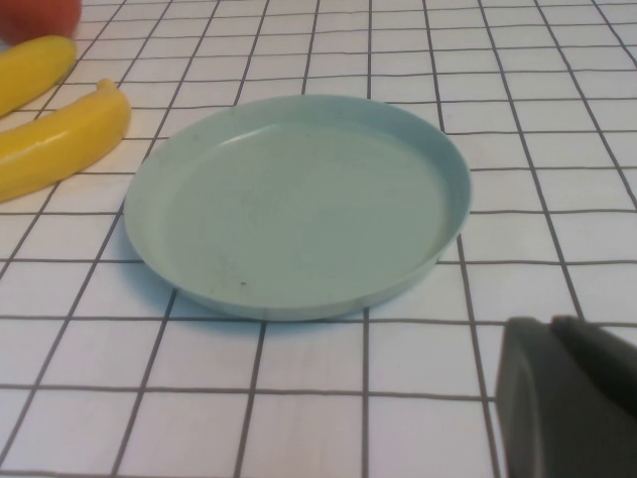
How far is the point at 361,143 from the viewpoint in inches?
16.31

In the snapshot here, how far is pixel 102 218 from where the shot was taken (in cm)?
37.9

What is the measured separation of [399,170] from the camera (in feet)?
1.277

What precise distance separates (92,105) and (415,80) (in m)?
0.243

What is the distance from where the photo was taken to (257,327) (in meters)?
0.306

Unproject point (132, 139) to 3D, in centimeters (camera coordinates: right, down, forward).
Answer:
(-13.4, -7.2, 44.5)

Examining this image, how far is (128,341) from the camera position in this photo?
305 mm

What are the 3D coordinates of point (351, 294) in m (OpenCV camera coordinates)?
(0.017, 0.029, 0.314)

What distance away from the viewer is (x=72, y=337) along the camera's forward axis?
0.310 metres

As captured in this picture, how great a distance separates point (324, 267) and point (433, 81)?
22.6 centimetres

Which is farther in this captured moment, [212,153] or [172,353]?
[212,153]

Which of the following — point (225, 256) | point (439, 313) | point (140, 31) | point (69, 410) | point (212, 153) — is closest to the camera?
point (69, 410)

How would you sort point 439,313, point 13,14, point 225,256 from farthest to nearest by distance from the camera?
point 13,14, point 225,256, point 439,313

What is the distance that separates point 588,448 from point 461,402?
19.7 cm

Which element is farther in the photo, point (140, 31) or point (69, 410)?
point (140, 31)

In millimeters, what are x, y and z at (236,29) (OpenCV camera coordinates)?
(-78, -198, 585)

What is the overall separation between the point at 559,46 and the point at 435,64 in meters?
0.104

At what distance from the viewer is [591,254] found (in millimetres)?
329

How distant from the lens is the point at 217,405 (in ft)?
0.896

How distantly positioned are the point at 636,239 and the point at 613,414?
284mm

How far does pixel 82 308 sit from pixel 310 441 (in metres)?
0.147

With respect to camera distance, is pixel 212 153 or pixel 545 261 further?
pixel 212 153

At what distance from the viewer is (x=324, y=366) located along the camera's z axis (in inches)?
11.22
